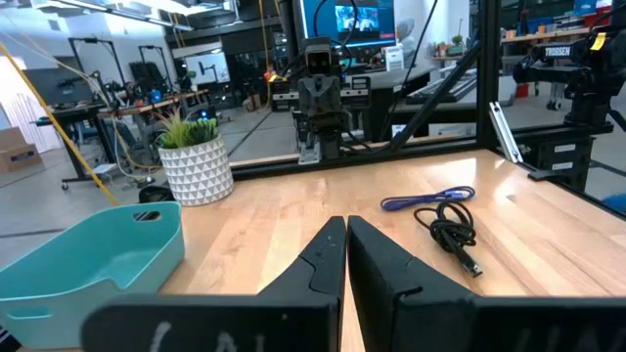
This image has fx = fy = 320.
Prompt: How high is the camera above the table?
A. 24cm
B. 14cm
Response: A

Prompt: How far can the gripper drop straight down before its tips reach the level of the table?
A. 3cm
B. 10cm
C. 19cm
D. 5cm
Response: C

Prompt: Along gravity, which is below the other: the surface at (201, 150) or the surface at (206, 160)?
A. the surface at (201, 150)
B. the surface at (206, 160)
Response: B

